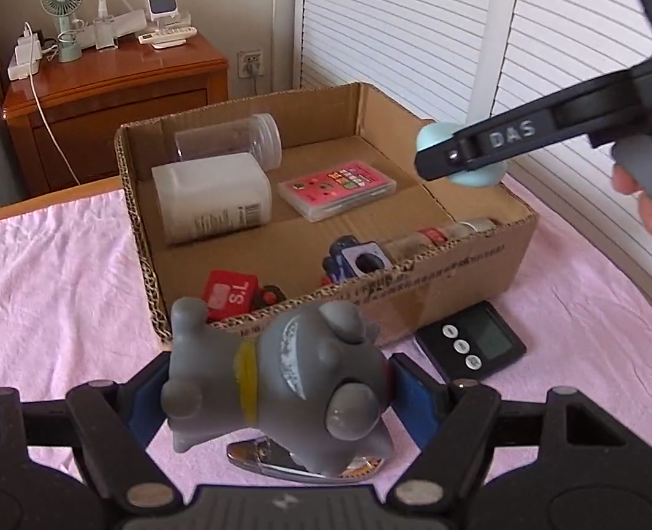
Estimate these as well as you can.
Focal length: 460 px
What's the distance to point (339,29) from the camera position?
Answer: 105.7 cm.
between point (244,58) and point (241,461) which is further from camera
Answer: Point (244,58).
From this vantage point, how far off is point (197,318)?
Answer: 12.5 cm.
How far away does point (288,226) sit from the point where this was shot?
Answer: 35.1 cm.
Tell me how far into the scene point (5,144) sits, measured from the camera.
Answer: 73.5 cm.
